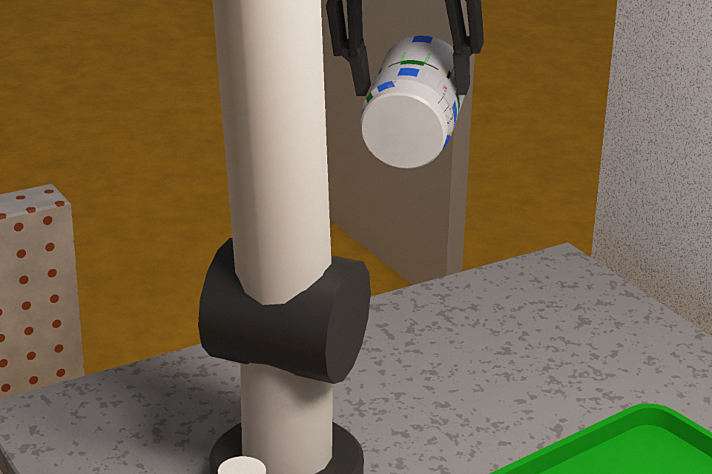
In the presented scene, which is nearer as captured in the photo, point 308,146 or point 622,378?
point 308,146

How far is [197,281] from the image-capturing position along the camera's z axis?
11.386 feet

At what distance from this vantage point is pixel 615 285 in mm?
1526

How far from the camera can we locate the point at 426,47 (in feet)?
4.426

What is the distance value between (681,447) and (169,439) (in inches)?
17.32

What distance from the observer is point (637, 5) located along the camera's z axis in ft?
4.904

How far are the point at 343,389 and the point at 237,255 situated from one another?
0.295 meters

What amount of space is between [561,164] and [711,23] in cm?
270.3

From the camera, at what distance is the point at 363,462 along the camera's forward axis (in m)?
1.194

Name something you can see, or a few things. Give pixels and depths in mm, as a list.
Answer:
- jar (411, 104): 1284 mm

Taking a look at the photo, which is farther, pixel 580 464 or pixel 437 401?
pixel 437 401

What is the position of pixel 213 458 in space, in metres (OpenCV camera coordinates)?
(-0.114, 0.179, 1.186)

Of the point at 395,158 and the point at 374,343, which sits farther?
the point at 374,343

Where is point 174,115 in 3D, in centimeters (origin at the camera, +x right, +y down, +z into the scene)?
(-53.6, -35.9, 436.4)

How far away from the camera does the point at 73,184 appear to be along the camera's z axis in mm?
3928

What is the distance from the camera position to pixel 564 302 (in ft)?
4.896

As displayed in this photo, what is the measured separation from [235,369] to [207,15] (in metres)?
3.943

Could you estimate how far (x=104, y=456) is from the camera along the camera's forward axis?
4.082ft
